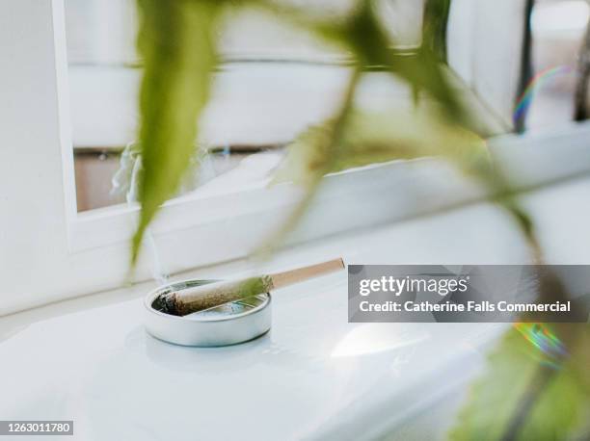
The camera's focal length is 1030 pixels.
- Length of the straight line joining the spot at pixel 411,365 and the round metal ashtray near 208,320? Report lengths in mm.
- 111 mm
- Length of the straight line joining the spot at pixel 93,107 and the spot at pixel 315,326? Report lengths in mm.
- 177 mm
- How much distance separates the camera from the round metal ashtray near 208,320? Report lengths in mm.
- 554 mm
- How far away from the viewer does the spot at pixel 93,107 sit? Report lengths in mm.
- 567 mm
